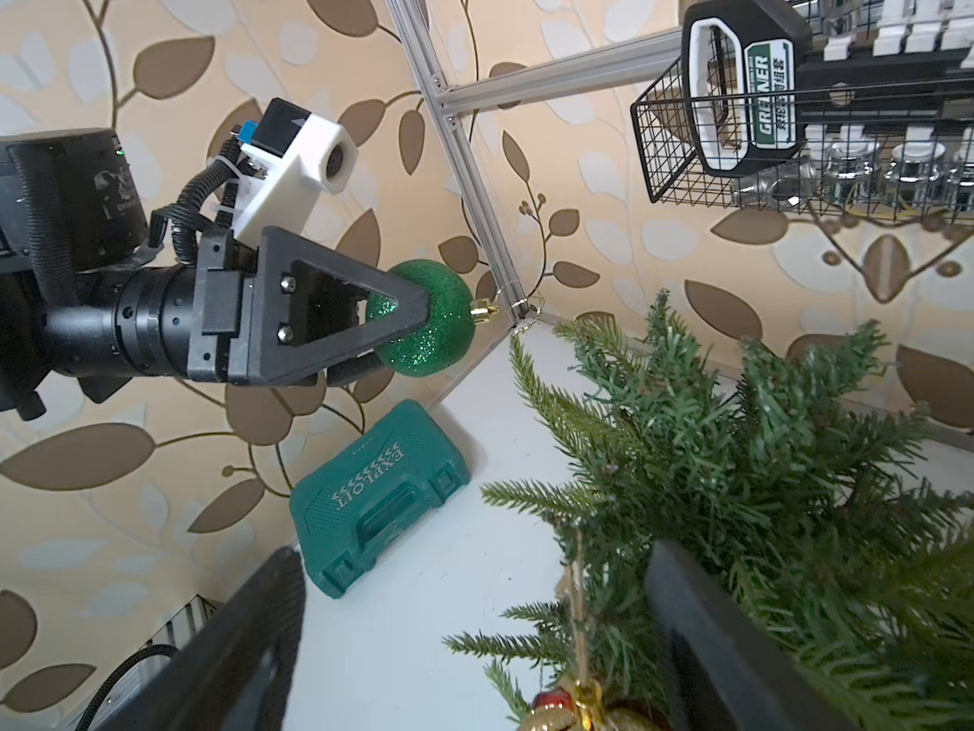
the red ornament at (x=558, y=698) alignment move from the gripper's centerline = Right 36 millimeters and down 125 millimeters.
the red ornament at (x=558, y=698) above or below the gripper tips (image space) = Below.
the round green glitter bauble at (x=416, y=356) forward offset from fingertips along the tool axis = 124 millimeters.
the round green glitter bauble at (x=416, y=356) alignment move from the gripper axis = Left 25 millimeters and down 27 millimeters.
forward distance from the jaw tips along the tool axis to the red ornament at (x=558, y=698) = 39 millimeters.
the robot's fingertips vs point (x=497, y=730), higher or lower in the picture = Higher.
